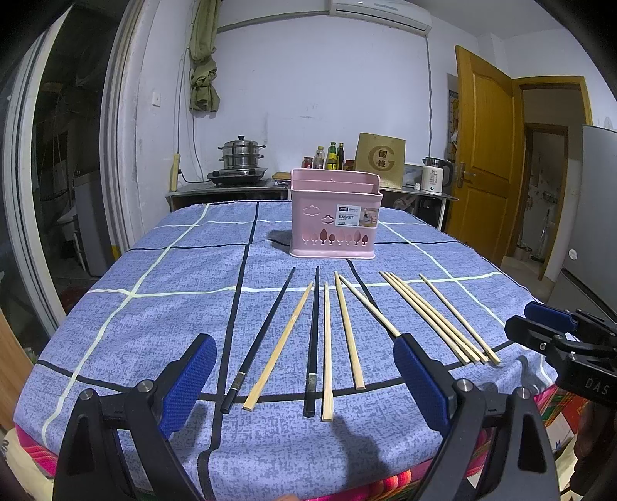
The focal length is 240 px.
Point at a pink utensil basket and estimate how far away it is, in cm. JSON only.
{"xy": [335, 205], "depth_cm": 35.4}
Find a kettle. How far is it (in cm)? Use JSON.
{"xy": [435, 169], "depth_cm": 121.6}
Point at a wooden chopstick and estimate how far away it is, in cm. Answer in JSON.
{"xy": [258, 387], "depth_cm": 16.8}
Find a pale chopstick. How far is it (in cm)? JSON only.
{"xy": [358, 380], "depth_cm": 17.6}
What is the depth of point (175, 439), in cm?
11.4
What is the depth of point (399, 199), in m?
1.547
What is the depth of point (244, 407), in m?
0.149
